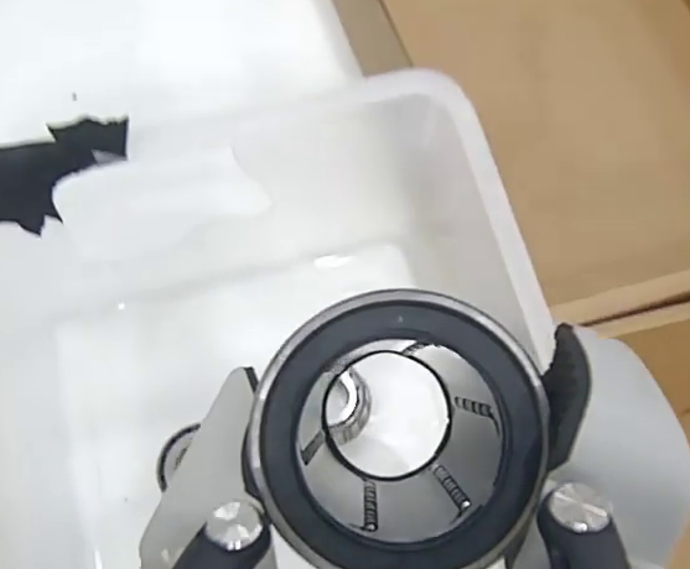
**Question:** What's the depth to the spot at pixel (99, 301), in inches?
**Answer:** 11.2 inches

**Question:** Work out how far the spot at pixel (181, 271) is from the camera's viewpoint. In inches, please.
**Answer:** 10.9 inches

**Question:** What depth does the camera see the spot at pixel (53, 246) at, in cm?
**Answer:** 23.7 centimetres

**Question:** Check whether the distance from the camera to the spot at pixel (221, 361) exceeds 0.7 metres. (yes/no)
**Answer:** no

